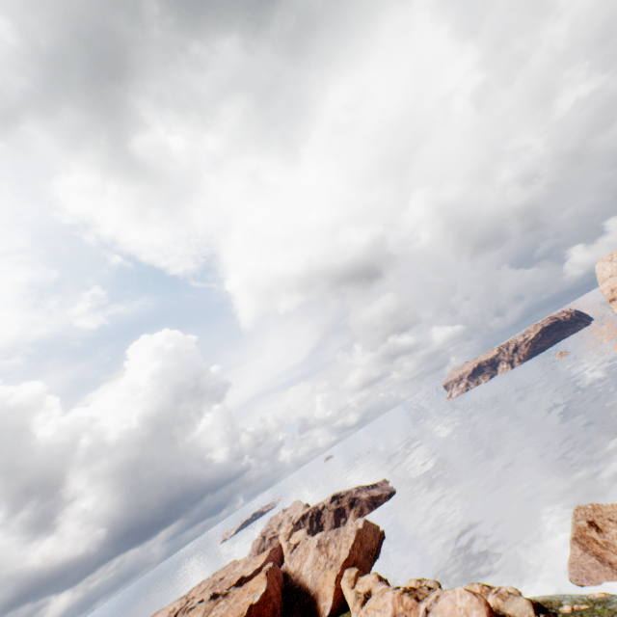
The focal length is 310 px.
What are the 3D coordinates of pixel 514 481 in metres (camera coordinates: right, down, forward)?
(44.20, 37.16, 66.25)

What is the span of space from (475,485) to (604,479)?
1184 inches

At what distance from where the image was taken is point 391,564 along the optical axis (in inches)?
2530

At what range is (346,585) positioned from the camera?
56.5 m

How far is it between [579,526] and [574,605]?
1202 centimetres

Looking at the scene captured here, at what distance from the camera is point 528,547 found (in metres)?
46.4

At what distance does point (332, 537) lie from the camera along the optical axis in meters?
75.8

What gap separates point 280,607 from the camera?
208 ft

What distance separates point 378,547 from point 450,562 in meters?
22.9

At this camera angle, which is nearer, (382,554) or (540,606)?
(540,606)

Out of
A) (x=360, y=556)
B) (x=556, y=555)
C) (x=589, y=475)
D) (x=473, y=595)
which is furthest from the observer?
(x=360, y=556)

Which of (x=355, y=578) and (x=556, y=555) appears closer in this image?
(x=556, y=555)

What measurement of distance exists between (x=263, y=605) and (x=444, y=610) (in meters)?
40.4

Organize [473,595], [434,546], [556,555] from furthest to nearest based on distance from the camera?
[434,546] → [556,555] → [473,595]

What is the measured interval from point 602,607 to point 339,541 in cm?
5377

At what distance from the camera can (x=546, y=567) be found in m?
41.2

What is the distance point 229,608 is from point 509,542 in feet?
173

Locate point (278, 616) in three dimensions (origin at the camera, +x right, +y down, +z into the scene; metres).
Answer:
(-5.91, 59.94, 60.03)

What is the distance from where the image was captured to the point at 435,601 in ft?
112

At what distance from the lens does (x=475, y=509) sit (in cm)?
6500

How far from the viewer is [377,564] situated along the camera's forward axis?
67.6 meters

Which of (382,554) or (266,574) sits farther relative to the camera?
(382,554)

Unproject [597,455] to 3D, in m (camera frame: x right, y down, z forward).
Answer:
(53.96, 27.48, 57.66)
